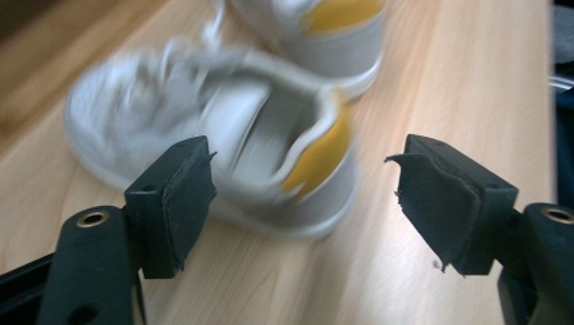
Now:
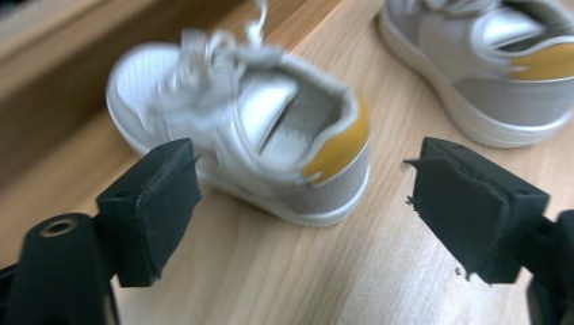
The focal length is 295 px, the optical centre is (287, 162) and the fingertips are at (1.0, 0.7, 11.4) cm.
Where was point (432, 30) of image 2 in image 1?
[254, 1]
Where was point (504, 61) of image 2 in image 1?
[293, 22]
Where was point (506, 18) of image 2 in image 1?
out of view
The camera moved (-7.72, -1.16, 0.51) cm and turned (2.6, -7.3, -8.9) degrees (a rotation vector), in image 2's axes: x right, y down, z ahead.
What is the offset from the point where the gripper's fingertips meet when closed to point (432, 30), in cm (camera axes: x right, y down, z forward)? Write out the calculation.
Same point in image 1: (254, 1)
Lens distortion: small
Without the rotation = (254, 1) rotated by (-2.6, 7.3, 8.9) degrees = (316, 18)
Shift in x = 316 − 432 = -116 px
Pixels from centre = 316 − 287 = 29 px
Depth = (focal length × move right − pixels from centre × move ahead) / shift = (295 × (-7.72) − 29 × 0.51) / (-116) = (-2277.4 − 14.79) / (-116) = -2292.19 / (-116) = 19.8 cm
Right of the camera = (x − centre x) × depth / focal length = (432 − 287) × 19.8 / 295 = 9.7 cm
Down from the camera = (y − centre y) × depth / focal length = (30 − 162) × 19.8 / 295 = -8.9 cm
Offset = (right, down, depth) − fingertips = (9.7, -8.9, 19.8) − (1.0, 0.7, 11.4) = (8.7, -9.6, 8.4) cm
Between the fingers? no
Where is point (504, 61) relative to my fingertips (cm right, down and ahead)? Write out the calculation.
Same point in image 1: (293, 22)
Lens distortion: small
Without the rotation = (293, 22) rotated by (-2.6, 7.3, 8.9) degrees = (351, 42)
Shift in x = 351 − 504 = -153 px
Pixels from centre = 351 − 287 = 64 px
Depth = (focal length × move right − pixels from centre × move ahead) / shift = (295 × (-7.72) − 64 × 0.51) / (-153) = (-2277.4 − 32.64) / (-153) = -2310.04 / (-153) = 15.1 cm
Right of the camera ≈ 11.3 cm
Down from the camera ≈ -5.2 cm
Offset = (right, down, depth) − fingertips = (11.3, -5.2, 15.1) − (1.0, 0.7, 11.4) = (10.3, -5.9, 3.7) cm
Between the fingers? no
